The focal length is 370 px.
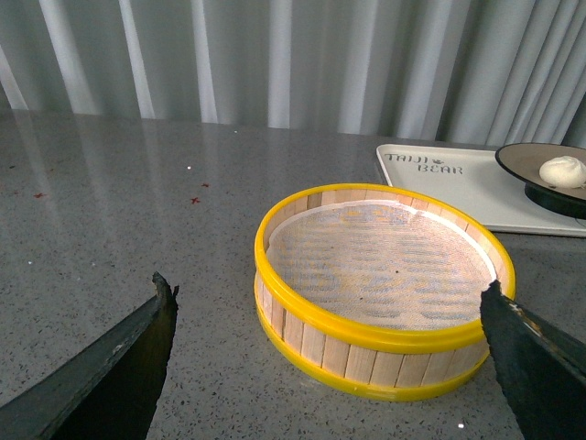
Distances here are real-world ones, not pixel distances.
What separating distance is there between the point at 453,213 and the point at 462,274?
0.07 meters

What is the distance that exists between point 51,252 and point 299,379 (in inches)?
11.94

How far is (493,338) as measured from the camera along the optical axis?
3.66 inches

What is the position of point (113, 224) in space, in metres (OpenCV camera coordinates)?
(-0.218, -0.002, 0.443)

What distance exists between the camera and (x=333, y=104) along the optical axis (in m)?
0.76

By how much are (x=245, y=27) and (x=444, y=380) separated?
684 millimetres

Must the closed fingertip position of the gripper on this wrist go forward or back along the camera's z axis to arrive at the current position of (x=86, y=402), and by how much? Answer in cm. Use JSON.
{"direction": "back", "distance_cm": 4.0}

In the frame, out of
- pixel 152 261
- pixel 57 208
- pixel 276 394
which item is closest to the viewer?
pixel 276 394

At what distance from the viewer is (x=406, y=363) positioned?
243 millimetres

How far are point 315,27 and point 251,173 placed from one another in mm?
323

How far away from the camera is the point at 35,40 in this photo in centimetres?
75.3

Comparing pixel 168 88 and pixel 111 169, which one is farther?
pixel 168 88

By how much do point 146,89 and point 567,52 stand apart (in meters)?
0.79

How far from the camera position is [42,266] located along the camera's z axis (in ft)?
1.22

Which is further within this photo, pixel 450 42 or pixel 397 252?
pixel 450 42

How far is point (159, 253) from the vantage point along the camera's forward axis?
1.306 ft

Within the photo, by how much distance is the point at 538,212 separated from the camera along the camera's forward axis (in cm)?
51.8

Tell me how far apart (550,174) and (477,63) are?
28.0 centimetres

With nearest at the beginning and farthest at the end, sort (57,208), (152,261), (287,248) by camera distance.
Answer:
(287,248), (152,261), (57,208)

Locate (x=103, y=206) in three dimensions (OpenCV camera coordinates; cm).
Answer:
(-24.6, -2.5, 47.5)

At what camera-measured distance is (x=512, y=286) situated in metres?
0.28

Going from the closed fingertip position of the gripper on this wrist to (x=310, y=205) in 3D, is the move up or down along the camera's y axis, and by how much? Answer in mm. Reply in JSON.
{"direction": "up", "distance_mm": 43}

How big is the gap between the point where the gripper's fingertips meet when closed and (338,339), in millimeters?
156

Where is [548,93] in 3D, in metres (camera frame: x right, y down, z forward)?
(0.479, -0.247, 0.676)

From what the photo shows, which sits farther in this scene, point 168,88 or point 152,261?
point 168,88

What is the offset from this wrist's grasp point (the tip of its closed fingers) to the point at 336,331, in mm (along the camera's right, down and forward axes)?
(20, 49, 140)

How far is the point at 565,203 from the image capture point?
505mm
